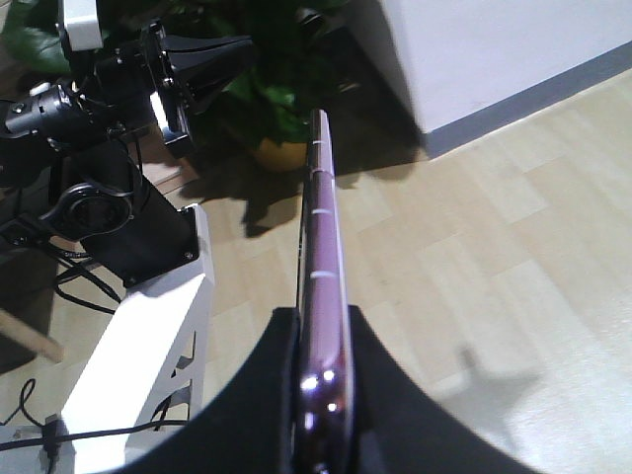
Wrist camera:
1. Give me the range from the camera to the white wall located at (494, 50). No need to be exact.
129 centimetres
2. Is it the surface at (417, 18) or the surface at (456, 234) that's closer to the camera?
The surface at (417, 18)
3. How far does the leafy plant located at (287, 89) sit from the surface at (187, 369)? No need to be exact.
83 centimetres
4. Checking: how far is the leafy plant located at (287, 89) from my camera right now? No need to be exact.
119 centimetres
